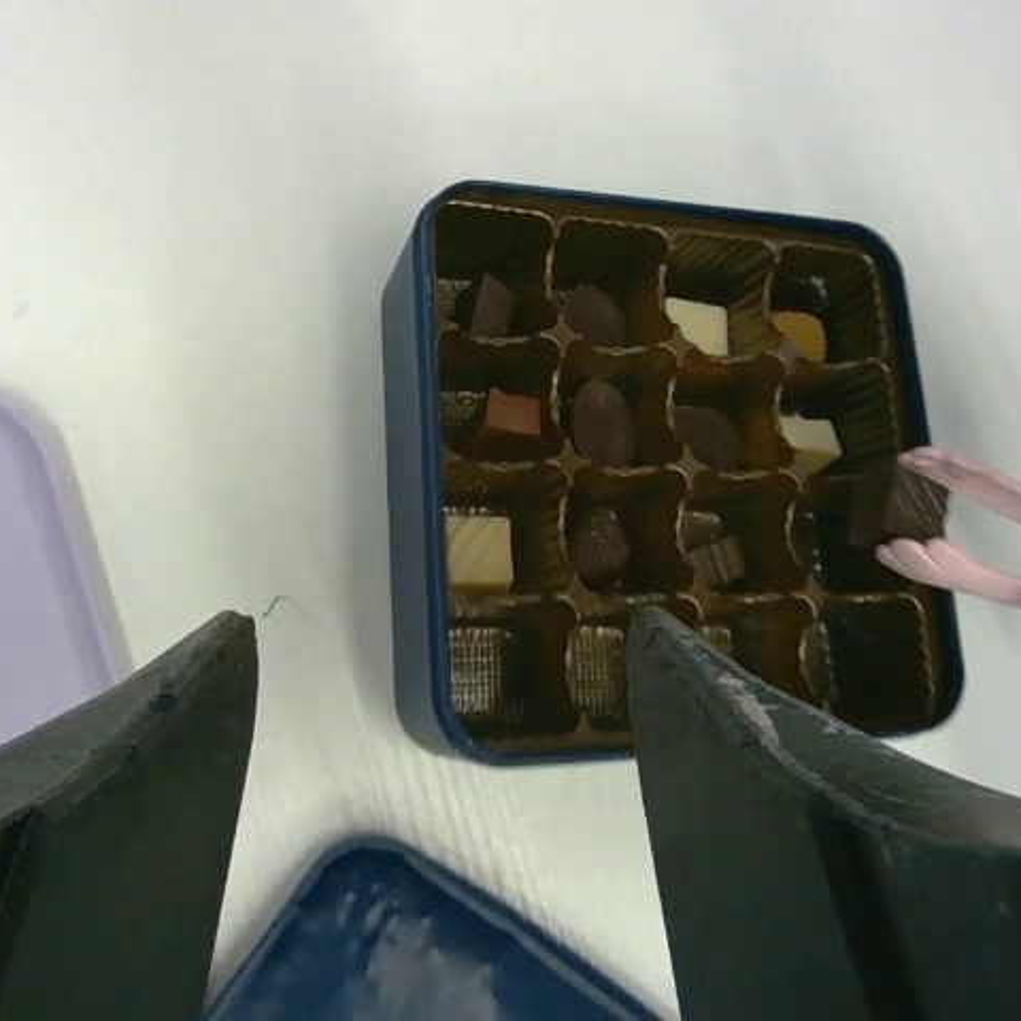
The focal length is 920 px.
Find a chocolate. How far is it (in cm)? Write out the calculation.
Pixel: (605, 430)
Endpoints: (603, 381), (603, 464)
Apparent size = 464 - 381 = 83 px
Physical size ~ 3.0 cm
Distance from the camera = focal length * physical size / apparent size = 920 * 3.0 / 83 = 33.3 cm
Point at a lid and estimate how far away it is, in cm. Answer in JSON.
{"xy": [390, 945], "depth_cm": 29.2}
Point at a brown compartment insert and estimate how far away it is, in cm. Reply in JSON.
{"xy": [873, 626], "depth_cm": 31.7}
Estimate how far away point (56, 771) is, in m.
0.083
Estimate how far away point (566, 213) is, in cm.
30.7
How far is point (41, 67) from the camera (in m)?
0.324
